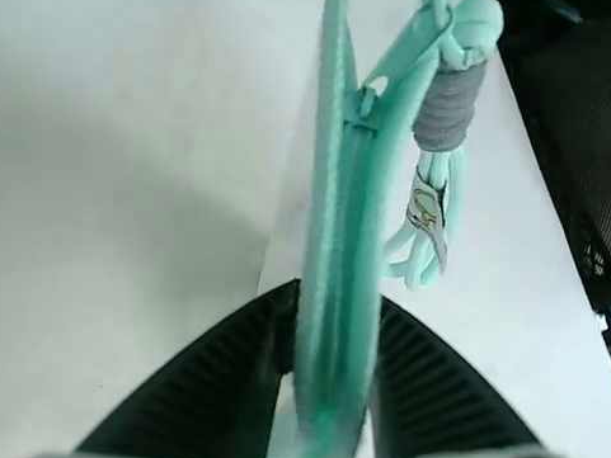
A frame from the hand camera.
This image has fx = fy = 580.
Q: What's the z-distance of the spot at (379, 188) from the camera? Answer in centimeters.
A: Close to 12 centimeters.
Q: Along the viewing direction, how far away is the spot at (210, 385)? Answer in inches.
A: Maybe 4 inches.
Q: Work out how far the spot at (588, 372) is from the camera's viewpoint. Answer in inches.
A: Approximately 18 inches.
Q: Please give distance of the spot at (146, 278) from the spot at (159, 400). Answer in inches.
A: Close to 7 inches.
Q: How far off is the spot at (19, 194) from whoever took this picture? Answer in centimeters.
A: Around 24 centimeters.
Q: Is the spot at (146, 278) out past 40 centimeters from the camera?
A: No
